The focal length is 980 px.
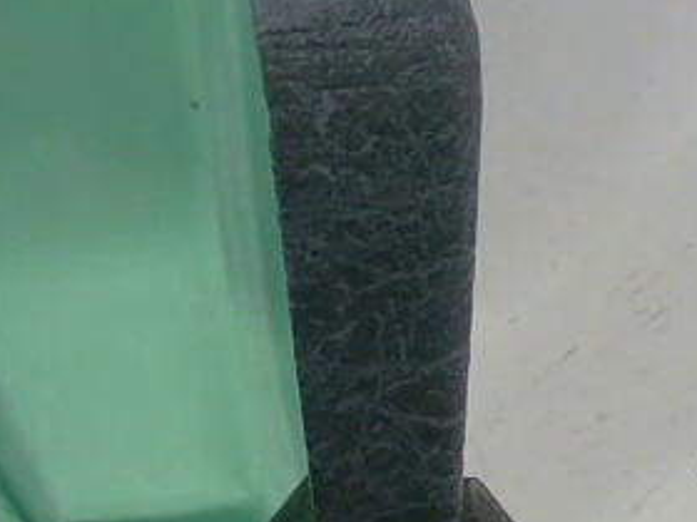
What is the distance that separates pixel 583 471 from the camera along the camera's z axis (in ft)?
1.036

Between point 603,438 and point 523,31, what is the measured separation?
0.148 metres

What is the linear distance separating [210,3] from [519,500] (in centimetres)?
21.5

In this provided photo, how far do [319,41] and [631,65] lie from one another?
7.10 inches

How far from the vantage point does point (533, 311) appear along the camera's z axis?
0.267 m

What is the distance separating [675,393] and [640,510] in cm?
5.5

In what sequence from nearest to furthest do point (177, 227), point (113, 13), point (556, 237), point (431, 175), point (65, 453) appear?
point (431, 175) → point (113, 13) → point (177, 227) → point (65, 453) → point (556, 237)

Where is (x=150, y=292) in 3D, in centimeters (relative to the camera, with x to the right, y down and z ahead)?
(-3.5, 0.6, 17.7)

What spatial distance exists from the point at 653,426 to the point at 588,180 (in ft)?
0.361

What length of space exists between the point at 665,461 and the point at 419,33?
293 mm

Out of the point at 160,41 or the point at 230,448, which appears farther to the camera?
the point at 230,448

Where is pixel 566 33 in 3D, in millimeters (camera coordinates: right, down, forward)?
(50, -51, 225)

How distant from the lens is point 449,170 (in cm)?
8.0

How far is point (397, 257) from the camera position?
0.273 ft

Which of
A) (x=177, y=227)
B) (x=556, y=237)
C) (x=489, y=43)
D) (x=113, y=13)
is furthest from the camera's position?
(x=556, y=237)

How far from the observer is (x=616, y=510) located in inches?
13.26

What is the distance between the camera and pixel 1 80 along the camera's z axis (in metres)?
0.147

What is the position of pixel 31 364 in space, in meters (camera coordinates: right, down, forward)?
(-0.058, 0.019, 0.180)

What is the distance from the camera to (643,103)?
0.245 meters

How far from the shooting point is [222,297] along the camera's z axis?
182 mm

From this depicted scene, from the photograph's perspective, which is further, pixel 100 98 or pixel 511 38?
pixel 511 38

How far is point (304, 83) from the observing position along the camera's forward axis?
74 millimetres
